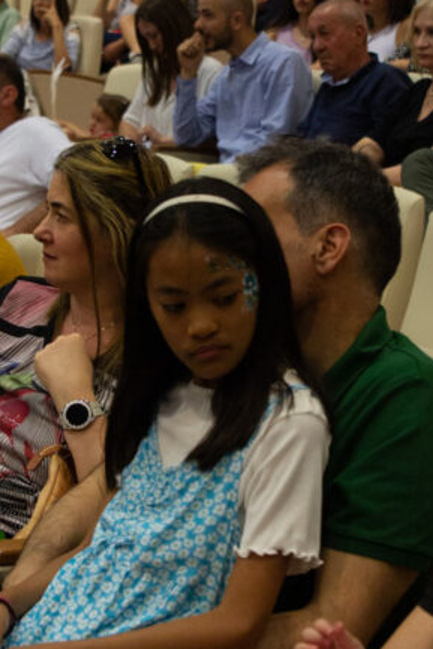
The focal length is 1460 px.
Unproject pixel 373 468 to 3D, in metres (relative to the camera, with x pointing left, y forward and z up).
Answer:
(-0.19, 1.72, -0.17)

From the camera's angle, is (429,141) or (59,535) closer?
(59,535)

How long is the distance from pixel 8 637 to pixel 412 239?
4.47 ft

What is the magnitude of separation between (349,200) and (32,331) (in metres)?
0.79

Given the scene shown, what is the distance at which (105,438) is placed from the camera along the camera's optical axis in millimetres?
1891

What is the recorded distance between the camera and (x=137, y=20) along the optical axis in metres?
5.45

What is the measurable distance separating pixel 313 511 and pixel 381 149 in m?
2.88

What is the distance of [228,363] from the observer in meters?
1.72

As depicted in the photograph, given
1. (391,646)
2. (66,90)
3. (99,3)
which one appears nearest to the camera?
(391,646)

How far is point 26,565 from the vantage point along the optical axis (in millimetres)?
1949

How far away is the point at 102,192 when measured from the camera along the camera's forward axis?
90.3 inches

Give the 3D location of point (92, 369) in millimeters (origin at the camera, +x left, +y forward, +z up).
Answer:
(194, 2272, -70)

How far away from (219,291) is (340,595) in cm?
38

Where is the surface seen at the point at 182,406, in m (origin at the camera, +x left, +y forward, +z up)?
(0.04, 1.80, -0.10)

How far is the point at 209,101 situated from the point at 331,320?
11.5 feet

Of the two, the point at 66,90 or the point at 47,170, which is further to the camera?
the point at 66,90

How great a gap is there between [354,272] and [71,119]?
4930 millimetres

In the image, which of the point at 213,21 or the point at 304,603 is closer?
the point at 304,603

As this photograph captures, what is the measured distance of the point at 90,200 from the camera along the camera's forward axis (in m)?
2.29

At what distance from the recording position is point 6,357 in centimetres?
245

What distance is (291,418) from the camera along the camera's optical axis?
5.43 feet

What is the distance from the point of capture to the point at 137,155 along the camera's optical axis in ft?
7.63

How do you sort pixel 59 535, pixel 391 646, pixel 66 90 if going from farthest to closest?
pixel 66 90 > pixel 59 535 > pixel 391 646
